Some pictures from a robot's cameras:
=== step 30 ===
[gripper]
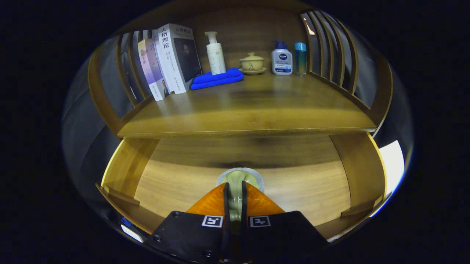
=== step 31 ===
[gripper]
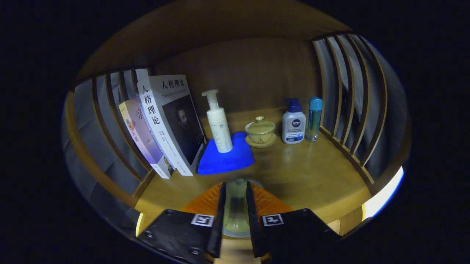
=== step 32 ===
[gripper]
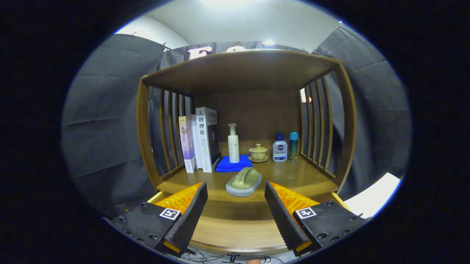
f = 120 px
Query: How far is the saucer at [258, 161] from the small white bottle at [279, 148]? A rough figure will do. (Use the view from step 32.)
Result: Approx. 11 cm.
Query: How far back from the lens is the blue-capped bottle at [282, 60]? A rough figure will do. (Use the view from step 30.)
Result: Approx. 26 cm.
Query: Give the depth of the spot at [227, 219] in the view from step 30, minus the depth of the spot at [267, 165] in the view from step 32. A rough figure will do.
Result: -39 cm.
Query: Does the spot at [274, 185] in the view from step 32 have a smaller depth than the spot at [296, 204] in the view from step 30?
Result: Yes.
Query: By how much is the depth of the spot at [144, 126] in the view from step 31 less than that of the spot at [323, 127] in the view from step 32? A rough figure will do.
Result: 12 cm.
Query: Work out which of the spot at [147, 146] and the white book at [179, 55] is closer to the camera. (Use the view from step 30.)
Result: The white book at [179, 55].
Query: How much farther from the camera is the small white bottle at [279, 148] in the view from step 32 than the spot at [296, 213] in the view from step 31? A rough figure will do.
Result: 41 cm.
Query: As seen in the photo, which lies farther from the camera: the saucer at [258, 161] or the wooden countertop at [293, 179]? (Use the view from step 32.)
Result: The saucer.
